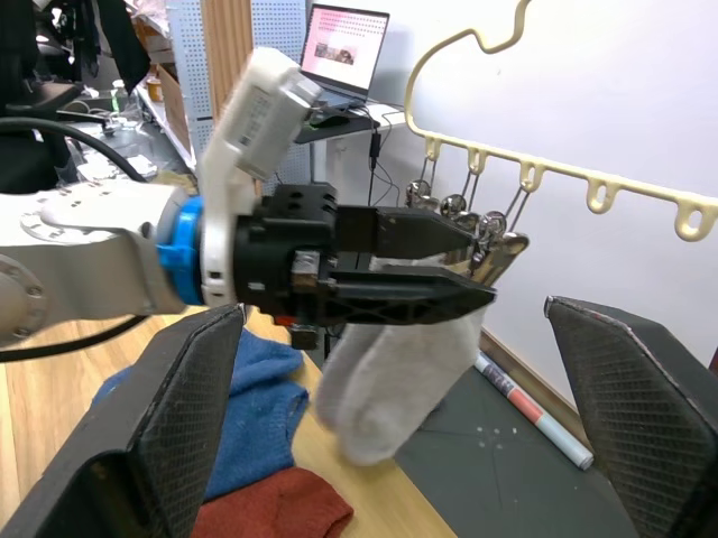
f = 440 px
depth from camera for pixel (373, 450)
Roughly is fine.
13 in
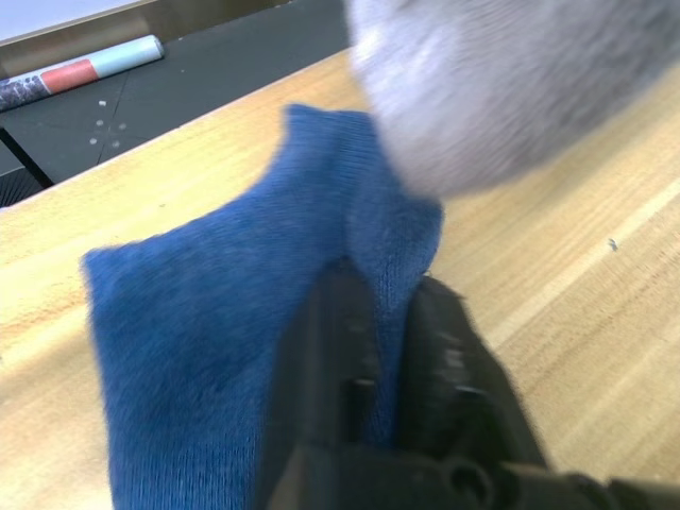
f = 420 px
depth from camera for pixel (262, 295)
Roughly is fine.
4 in
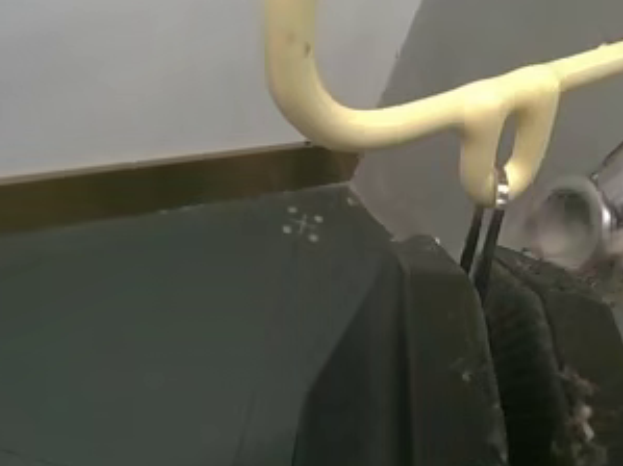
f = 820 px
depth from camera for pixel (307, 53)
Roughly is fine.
3 in
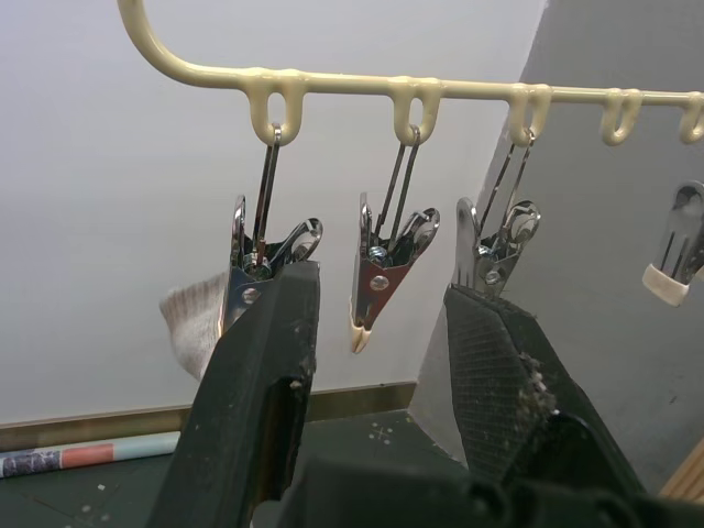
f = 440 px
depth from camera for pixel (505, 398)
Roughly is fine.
3 in
